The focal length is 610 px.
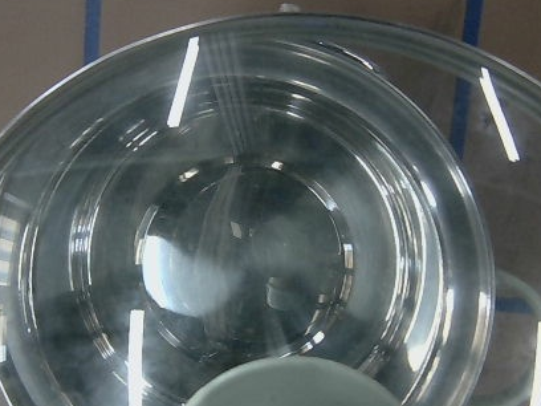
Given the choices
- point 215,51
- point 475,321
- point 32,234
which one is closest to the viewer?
point 215,51

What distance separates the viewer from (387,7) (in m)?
0.389

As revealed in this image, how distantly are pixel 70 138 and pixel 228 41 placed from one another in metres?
0.056

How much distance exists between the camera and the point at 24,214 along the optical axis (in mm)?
197

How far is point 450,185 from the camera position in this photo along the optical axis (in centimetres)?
22.9

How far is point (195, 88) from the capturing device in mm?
189

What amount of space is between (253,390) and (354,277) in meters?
0.150

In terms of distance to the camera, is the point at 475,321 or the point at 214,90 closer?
the point at 214,90

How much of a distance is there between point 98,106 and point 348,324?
168 mm

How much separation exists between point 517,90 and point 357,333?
15.4 cm

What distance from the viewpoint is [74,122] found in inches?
7.14

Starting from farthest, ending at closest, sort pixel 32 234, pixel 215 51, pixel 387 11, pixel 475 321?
pixel 387 11 > pixel 475 321 > pixel 32 234 > pixel 215 51

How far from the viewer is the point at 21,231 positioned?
0.201 metres

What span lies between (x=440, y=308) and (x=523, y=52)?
203mm

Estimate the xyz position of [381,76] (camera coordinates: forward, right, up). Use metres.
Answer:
(0.183, 0.032, 0.037)

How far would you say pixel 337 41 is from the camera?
0.174 metres

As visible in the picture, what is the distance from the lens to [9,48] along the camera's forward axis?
400 mm

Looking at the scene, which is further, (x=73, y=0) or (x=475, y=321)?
(x=73, y=0)

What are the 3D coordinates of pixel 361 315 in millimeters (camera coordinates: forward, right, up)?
(292, 43, -54)

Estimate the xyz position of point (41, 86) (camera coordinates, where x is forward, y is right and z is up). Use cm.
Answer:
(40.1, -15.0, 7.6)

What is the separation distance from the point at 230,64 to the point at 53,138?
0.057m

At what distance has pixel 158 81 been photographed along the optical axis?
18.1 centimetres

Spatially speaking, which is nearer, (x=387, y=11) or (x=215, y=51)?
(x=215, y=51)
